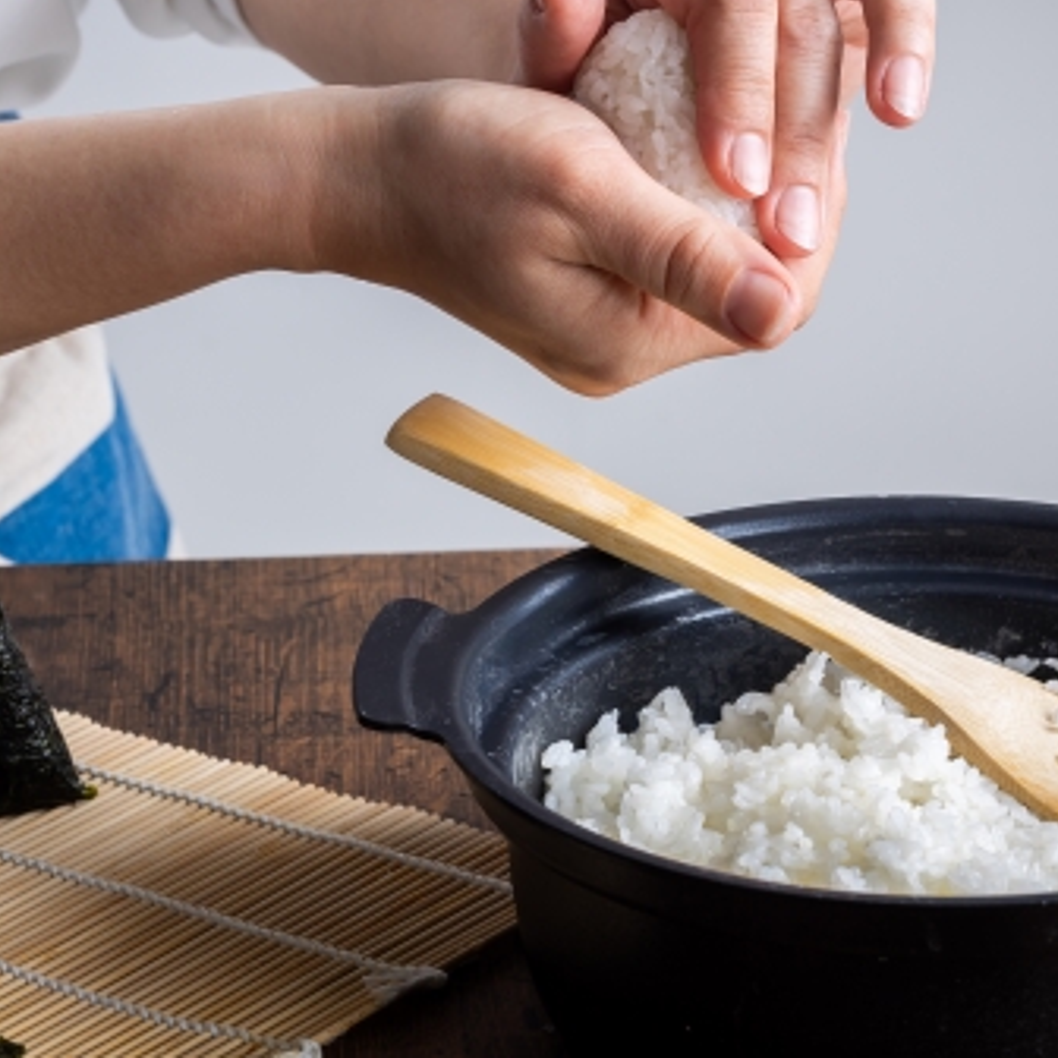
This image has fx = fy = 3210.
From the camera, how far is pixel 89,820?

As far as I can tell, pixel 89,820 is 799 mm from the camera.

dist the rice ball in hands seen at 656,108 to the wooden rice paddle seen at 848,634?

distance from the rice ball in hands seen at 656,108 to the wooden rice paddle seen at 848,634 is roughly 144 mm

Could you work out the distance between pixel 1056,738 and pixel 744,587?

Pixel 744,587 lies at a distance from pixel 1056,738 of about 78 mm.

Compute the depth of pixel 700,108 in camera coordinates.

The camera depth at pixel 700,108 is 774 mm.

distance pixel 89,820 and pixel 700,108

A string stretched from pixel 89,820 to pixel 700,108 would measure 232 mm.

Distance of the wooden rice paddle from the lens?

The camera is separated from the wooden rice paddle by 721 mm.

